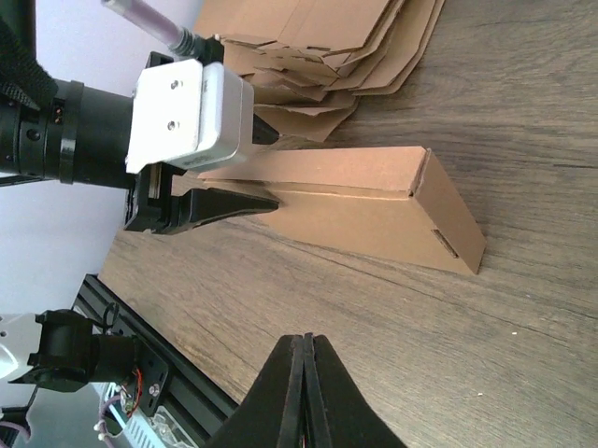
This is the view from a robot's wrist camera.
For this image, determine the depth of point x=79, y=95.
Point x=79, y=95 sits about 0.194 metres away.
Which one is more in the foreground, point x=236, y=310 or the box at x=374, y=201?
The box at x=374, y=201 is closest.
hey which is further back, point x=287, y=119 or point x=57, y=414
Point x=57, y=414 lies farther out.
